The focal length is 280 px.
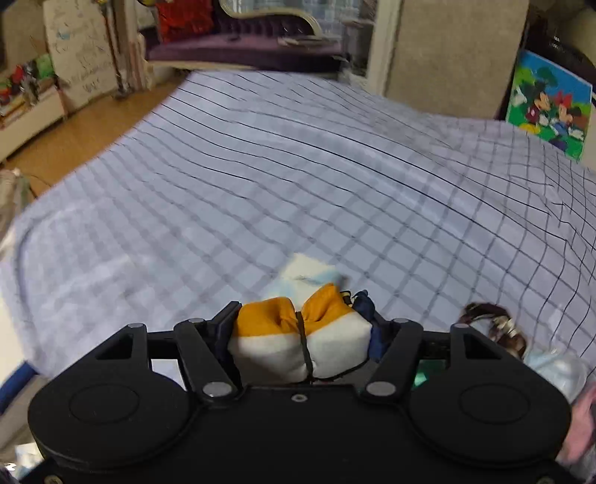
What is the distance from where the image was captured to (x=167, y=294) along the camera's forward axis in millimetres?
288

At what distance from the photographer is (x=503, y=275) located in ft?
1.006

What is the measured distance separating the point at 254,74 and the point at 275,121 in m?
0.233

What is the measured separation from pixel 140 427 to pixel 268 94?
0.665 meters

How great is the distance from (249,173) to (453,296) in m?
0.348

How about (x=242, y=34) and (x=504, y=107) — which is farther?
(x=242, y=34)

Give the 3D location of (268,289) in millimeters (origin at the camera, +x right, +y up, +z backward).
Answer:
(-34, -49, -291)

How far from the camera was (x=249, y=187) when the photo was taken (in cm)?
41.2

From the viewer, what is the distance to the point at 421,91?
0.677 meters

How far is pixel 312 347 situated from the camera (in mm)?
111

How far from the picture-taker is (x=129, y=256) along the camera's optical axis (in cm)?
32.2

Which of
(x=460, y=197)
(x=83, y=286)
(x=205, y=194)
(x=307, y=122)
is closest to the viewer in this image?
(x=83, y=286)

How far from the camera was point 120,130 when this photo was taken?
4.342 ft

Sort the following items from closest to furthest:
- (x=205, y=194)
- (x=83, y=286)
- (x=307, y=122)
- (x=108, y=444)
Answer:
(x=108, y=444), (x=83, y=286), (x=205, y=194), (x=307, y=122)

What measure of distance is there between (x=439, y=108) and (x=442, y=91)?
0.058 meters

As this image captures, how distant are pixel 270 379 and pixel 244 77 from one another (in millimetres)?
736

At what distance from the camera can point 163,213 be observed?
383 millimetres

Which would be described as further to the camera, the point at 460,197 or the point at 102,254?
the point at 460,197

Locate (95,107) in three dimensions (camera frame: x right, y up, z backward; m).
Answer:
(-1.728, 1.141, -1.652)

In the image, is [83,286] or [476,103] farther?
[476,103]

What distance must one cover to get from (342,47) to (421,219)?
108.4 centimetres

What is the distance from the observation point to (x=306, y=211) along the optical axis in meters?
0.370

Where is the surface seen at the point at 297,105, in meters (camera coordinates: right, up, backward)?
(-0.006, 0.286, -0.529)
